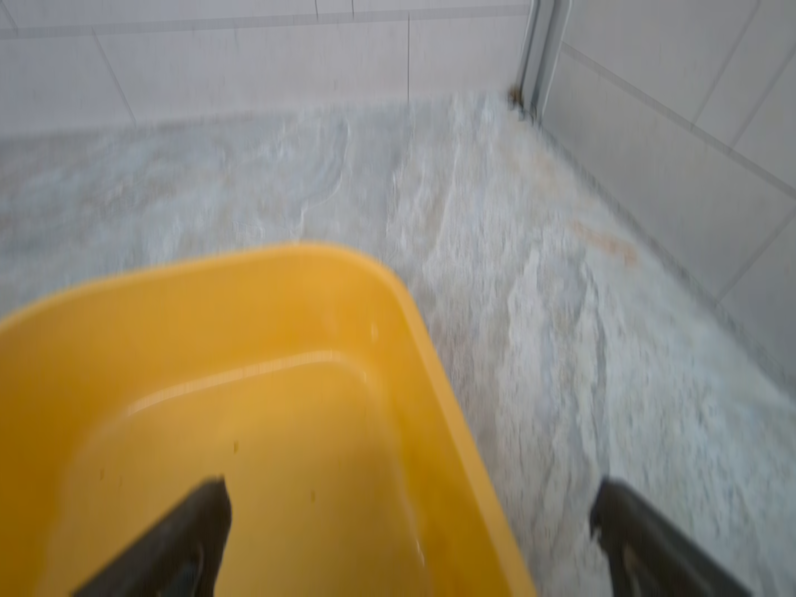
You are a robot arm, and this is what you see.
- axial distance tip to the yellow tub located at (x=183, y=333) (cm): 8.7
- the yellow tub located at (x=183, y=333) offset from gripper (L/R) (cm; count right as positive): -10.2
